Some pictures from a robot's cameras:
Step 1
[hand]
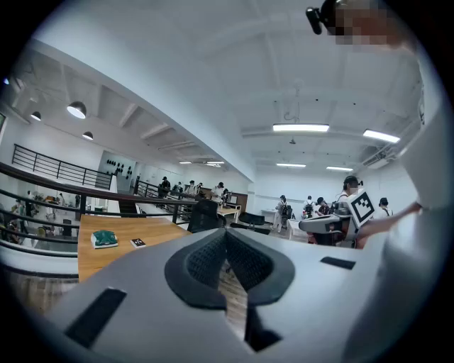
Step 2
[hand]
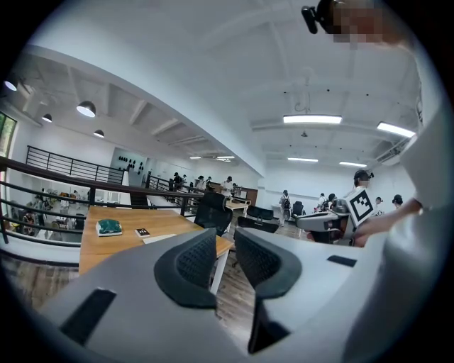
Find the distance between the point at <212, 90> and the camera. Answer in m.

1.84 m

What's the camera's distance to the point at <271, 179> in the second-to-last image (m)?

5.66 m

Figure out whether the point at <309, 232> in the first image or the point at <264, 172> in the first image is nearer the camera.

the point at <309, 232> in the first image

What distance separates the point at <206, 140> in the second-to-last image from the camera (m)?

2.07 m

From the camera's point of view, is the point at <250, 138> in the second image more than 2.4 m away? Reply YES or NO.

YES

